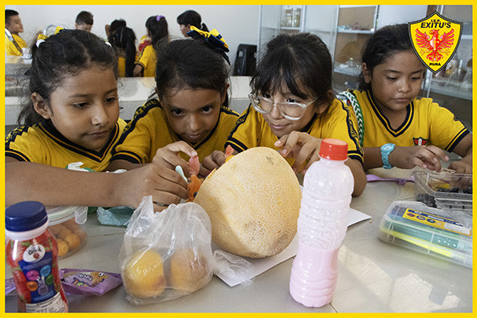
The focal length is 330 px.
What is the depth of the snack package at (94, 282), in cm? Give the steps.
Endpoints: (60, 280), (121, 285)
True size ≈ 10.4 cm
Size in the image = sqrt((121 - 60)^2 + (285 - 280)^2) = 61 px
Depth = focal length * true size / size in the image = 330 * 10.4 / 61 = 56.3 cm
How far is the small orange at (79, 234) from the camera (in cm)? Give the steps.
Endpoints: (75, 227), (85, 238)
True size ≈ 3.2 cm
Size in the image = sqrt((85 - 75)^2 + (238 - 227)^2) = 15 px
Depth = focal length * true size / size in the image = 330 * 3.2 / 15 = 70.4 cm
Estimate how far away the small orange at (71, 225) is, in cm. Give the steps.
Endpoints: (69, 219), (77, 229)
True size ≈ 2.7 cm
Size in the image = sqrt((77 - 69)^2 + (229 - 219)^2) = 13 px
Depth = focal length * true size / size in the image = 330 * 2.7 / 13 = 68.5 cm
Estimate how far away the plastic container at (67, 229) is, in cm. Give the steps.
Endpoints: (61, 206), (61, 259)
True size ≈ 10.7 cm
Size in the image = 259 - 206 = 53 px
Depth = focal length * true size / size in the image = 330 * 10.7 / 53 = 66.6 cm
